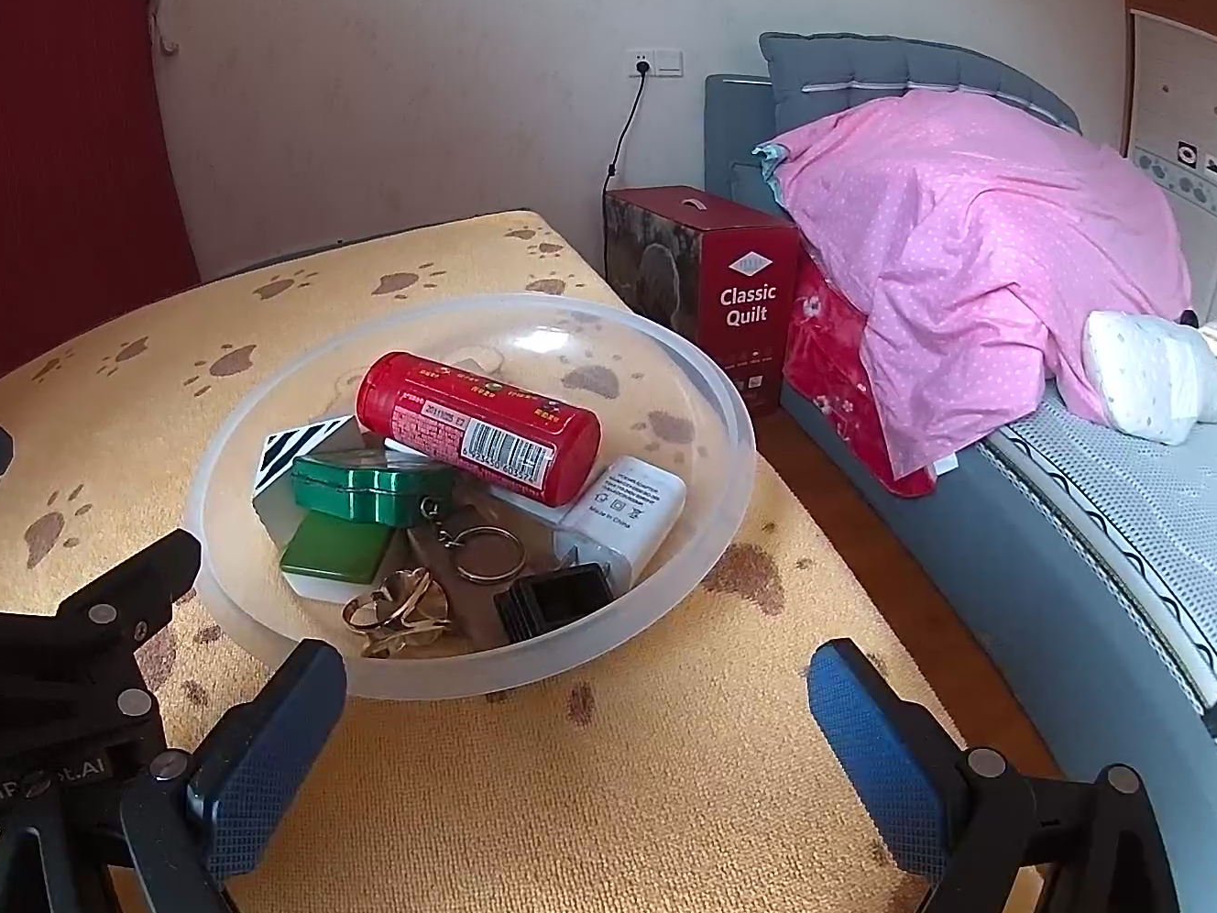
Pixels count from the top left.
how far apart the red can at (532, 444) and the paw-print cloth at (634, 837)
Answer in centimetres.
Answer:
Approx. 12.0 cm.
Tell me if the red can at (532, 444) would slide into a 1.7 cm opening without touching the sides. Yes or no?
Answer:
No.
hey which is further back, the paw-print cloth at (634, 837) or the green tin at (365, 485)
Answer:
The green tin.
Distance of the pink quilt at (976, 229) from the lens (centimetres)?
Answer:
Approx. 72.8 cm.
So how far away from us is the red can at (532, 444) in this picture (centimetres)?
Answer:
Approx. 17.6 cm.
